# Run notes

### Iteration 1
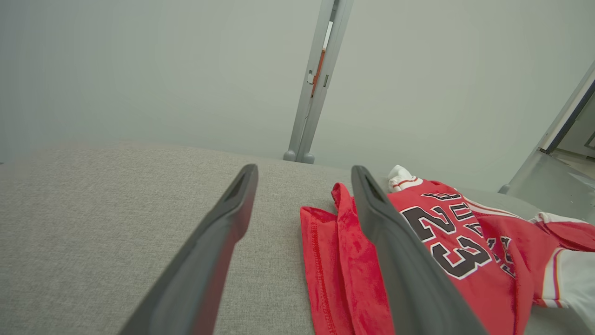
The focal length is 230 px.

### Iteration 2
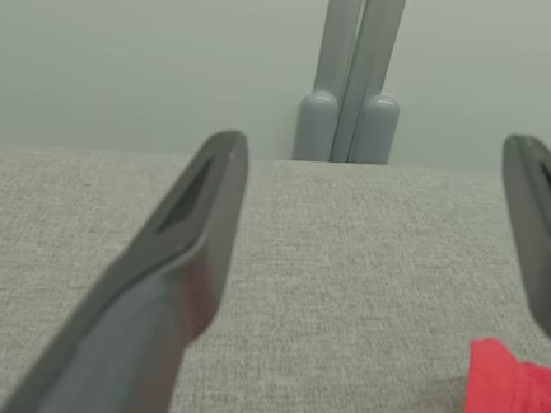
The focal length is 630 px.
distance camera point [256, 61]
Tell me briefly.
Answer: Estimated at 60.2cm.
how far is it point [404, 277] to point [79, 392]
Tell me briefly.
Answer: Close to 21.1cm.
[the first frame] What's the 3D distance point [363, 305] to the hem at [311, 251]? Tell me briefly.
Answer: Best guess: 6.3cm.
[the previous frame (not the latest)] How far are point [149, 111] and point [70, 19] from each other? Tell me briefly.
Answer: Just about 26.6cm.
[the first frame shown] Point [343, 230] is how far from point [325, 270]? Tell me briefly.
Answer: Around 4.3cm.
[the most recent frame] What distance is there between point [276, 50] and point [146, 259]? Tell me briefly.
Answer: Around 53.9cm.
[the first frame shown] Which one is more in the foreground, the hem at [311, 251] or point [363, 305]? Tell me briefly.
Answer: It looks like point [363, 305] is nearer.
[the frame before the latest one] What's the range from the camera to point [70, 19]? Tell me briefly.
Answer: About 50.4cm from the camera.
